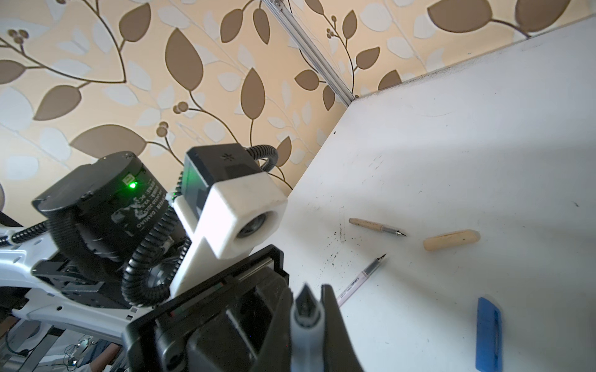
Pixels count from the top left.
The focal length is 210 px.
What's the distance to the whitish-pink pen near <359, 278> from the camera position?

31.9 centimeters

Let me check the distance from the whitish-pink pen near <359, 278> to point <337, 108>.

67.5 centimeters

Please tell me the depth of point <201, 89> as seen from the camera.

63.5 centimeters

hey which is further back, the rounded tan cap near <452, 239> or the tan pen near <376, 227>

The tan pen

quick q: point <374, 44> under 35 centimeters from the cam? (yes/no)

No

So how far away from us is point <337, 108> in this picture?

85.0 centimeters

